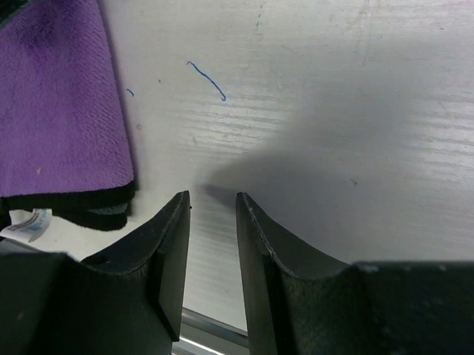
Prompt: quick one: in the image, would the purple towel near (36, 94) go down or up to get to the small white label?
a. down
b. up
Response: a.

Prompt: is the purple towel near (36, 94) on the left or right of the robot's hand in this shot?
a. right
b. left
Response: b.

Prompt: Say the small white label slides left. Does it end up farther from the gripper?
a. No
b. Yes
Response: b.

Prompt: Does moving the gripper forward 1 inch result in the fingertips stopping short of the purple towel near (36, 94)?
a. No
b. Yes
Response: b.

